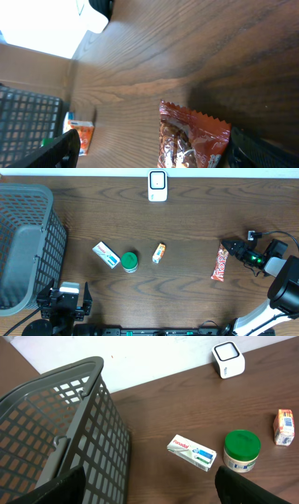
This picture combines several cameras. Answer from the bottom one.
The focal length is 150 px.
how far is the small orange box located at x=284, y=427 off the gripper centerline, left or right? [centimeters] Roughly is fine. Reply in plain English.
The left-right offset of the small orange box located at x=284, y=427 with respect to the end effector is 30 cm right.
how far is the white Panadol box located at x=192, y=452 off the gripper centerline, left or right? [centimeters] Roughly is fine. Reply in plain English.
The left-right offset of the white Panadol box located at x=192, y=452 with respect to the end effector is 11 cm right.
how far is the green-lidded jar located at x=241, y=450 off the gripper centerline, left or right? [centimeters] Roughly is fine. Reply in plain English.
The left-right offset of the green-lidded jar located at x=241, y=450 with respect to the end effector is 18 cm right.
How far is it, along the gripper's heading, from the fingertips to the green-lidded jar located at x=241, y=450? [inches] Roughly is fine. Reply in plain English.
Only counting the approach direction, the green-lidded jar located at x=241, y=450 is forward of the fingertip plane by 7 in.
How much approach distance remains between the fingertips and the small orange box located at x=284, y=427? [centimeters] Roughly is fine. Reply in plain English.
Only counting the approach direction, the small orange box located at x=284, y=427 is forward of the fingertip plane by 23 cm.
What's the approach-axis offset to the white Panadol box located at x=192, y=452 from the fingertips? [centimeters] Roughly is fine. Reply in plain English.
Measured along the approach axis, the fingertips are short of the white Panadol box located at x=192, y=452 by 24 cm.
